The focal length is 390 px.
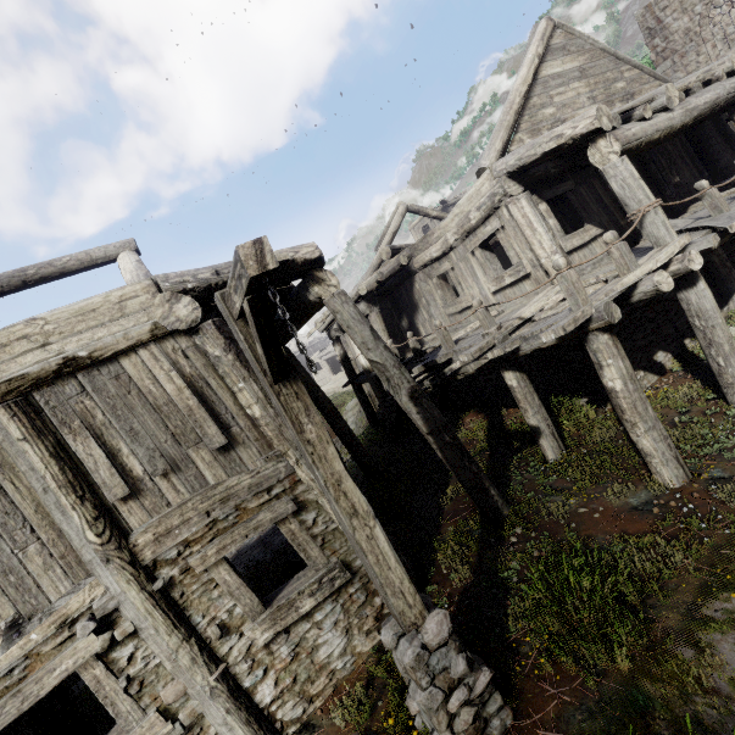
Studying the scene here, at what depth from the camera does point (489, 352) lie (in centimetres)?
696

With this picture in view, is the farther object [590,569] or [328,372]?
[328,372]

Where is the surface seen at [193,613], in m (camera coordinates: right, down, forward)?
(-2.11, 2.98, 4.81)

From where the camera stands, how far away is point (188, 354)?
5380mm

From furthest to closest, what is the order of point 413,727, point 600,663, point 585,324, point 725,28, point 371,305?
point 725,28
point 371,305
point 585,324
point 413,727
point 600,663

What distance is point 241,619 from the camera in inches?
196

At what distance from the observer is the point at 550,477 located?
23.1 feet

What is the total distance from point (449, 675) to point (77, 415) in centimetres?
500

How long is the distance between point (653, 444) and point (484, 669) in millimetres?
3791

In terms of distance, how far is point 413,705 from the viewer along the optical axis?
397 centimetres

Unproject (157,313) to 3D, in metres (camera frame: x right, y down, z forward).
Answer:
(-2.77, -0.72, 5.21)

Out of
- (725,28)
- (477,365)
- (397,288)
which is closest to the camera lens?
(477,365)

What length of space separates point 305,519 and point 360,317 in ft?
10.4

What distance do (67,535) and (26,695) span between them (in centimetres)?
150

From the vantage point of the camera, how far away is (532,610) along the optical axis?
468cm

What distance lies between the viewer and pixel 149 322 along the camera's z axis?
5190mm

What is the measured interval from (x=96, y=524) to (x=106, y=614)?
40.3 inches

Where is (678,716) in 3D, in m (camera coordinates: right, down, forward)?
(2.48, 2.77, 3.08)

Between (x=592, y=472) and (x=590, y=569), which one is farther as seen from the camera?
(x=592, y=472)

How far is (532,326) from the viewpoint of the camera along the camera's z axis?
23.6 feet

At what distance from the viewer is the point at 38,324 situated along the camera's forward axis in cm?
487

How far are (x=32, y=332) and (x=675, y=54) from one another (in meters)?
29.0

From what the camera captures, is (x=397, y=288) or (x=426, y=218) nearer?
(x=397, y=288)
